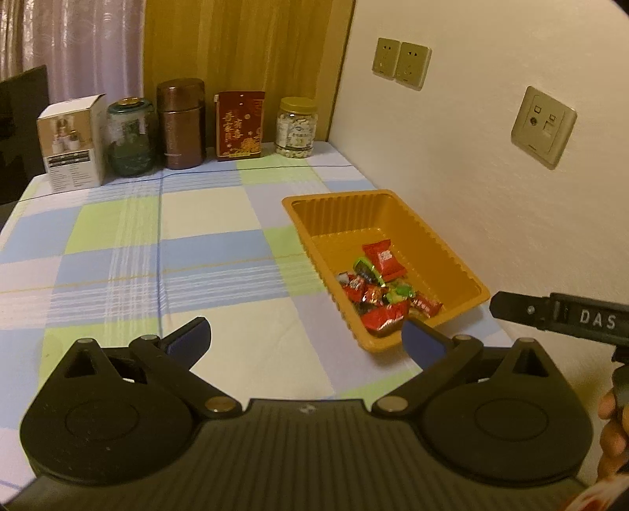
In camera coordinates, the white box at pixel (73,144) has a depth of 0.425 metres.
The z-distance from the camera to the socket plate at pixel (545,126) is 0.265 metres.
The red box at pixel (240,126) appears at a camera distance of 0.601 metres.
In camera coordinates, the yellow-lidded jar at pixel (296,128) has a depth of 0.649 metres.
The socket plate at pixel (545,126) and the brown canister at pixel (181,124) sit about 0.647 metres from each other.
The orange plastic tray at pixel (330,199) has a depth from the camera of 0.462 metres.
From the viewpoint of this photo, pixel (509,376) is 0.061 metres away.
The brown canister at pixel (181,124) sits 0.539 metres from the camera.
